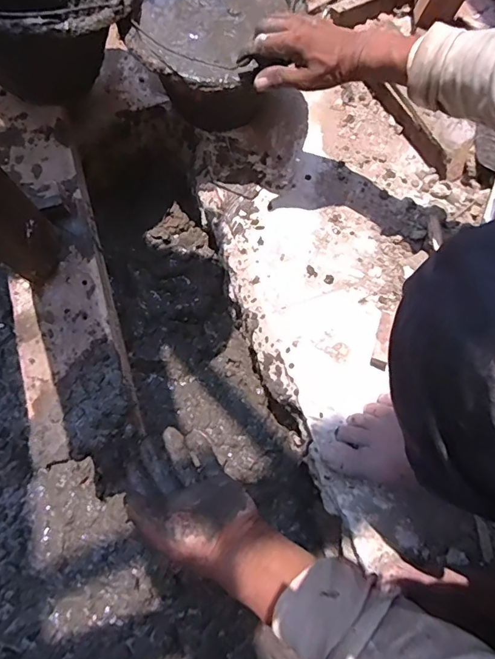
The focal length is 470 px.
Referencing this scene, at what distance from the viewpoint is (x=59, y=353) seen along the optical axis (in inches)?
22.59

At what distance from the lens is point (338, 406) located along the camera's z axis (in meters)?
0.62

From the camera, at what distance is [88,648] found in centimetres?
67.5

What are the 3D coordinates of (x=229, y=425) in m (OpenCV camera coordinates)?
(-0.027, 0.141, 0.734)

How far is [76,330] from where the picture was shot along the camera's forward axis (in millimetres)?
581

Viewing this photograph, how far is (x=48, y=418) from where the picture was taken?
55.7cm

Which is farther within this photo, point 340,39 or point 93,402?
point 93,402

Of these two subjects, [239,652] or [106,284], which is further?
[239,652]

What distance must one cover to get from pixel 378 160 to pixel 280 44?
0.920ft

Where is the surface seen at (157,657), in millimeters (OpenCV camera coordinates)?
(-119, 422, 677)

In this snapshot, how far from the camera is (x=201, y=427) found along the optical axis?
728 millimetres

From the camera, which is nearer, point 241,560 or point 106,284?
point 241,560

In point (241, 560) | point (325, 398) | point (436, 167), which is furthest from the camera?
point (436, 167)

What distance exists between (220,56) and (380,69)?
220 mm

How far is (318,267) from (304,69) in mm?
268

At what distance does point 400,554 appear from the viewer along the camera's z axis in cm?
57.2

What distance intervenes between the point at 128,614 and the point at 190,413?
0.27m

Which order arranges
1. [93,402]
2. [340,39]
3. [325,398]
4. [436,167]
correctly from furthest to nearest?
[436,167], [325,398], [93,402], [340,39]

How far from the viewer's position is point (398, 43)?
1.515 feet

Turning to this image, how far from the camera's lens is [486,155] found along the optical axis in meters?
0.64

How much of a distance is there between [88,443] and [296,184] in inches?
17.93

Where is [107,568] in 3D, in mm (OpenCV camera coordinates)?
(-191, 319, 686)

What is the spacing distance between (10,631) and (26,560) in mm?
82
